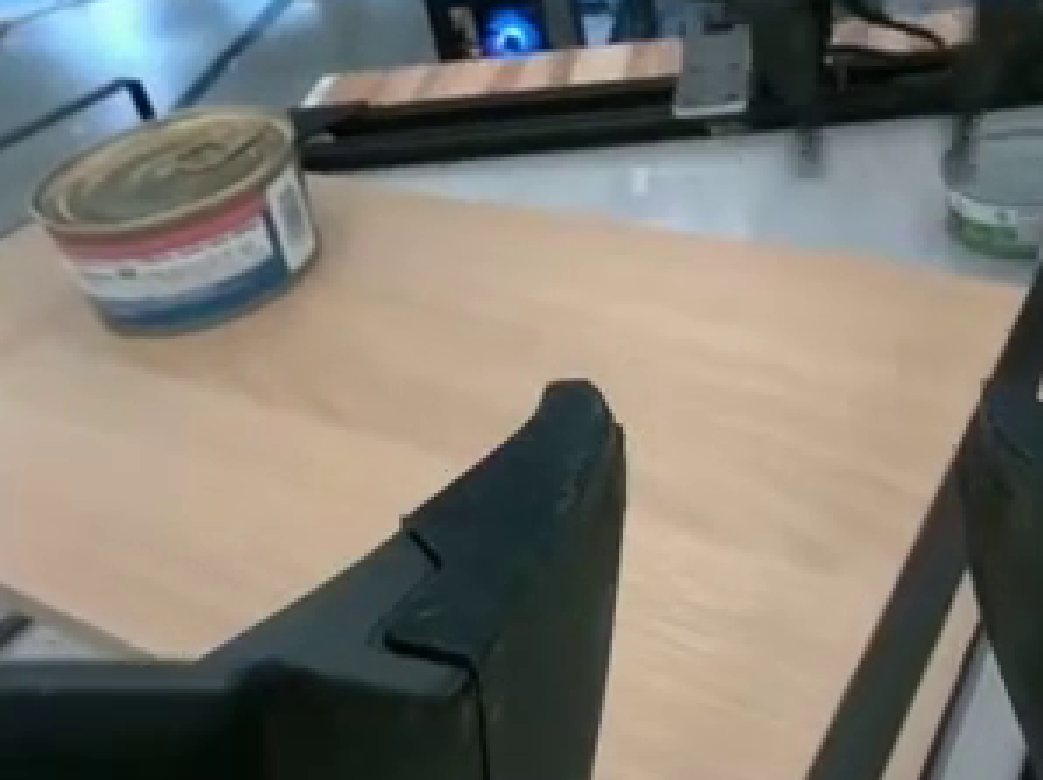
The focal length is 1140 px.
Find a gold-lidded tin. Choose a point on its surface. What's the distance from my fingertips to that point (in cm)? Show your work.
Where the fingertips would meet: pixel (788, 445), depth ≈ 11.0 cm
Gold-lidded tin: pixel (169, 211), depth ≈ 34.8 cm
Forward = object depth − fingertip depth = 34.8 − 11.0 = 23.8 cm
Right of the fingertips ≈ -16.8 cm
Down from the fingertips ≈ -3.0 cm
Straight-line distance = √(forward² + right² + down²) = √(23.8² + (-16.8)² + (-3.0)²) = 29.3 cm
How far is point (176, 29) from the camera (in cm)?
343.0
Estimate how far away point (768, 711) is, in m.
0.222
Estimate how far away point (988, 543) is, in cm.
9.5
